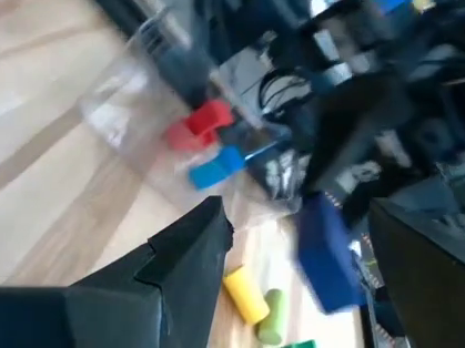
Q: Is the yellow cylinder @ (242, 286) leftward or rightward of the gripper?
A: left
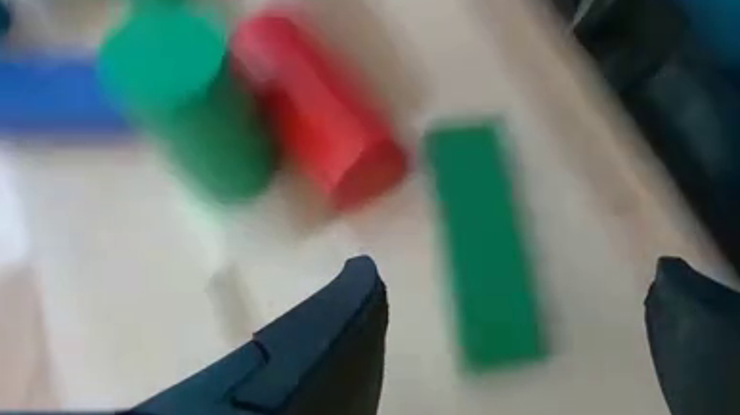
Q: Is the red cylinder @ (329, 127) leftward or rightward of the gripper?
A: left
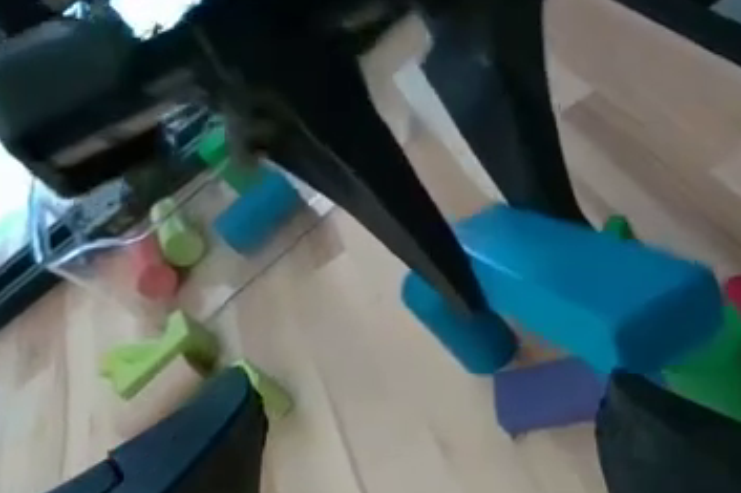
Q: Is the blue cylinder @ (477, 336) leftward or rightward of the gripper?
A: right
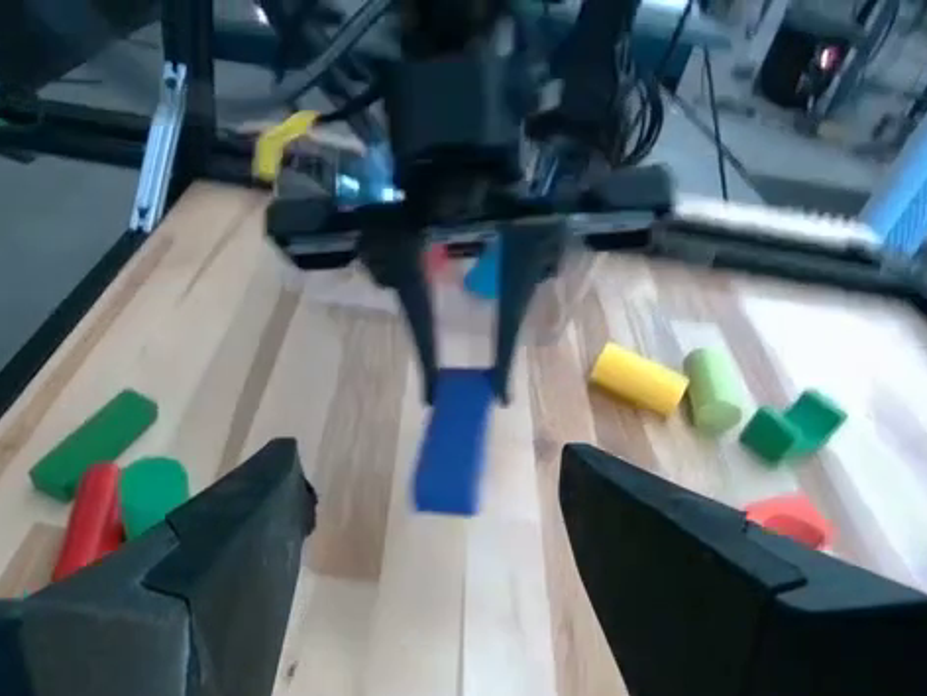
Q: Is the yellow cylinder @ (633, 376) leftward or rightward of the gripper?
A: right
